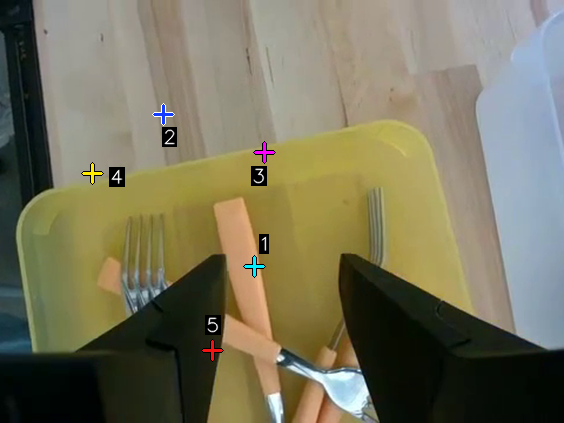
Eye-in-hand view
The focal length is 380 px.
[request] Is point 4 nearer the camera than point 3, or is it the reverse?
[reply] Point 3
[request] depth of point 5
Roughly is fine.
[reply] 8 centimeters
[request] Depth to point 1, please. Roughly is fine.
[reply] 21 centimeters
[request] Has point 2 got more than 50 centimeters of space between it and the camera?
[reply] Nope
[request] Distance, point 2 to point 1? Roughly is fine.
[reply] 11 centimeters
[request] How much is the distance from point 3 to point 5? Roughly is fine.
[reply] 11 centimeters
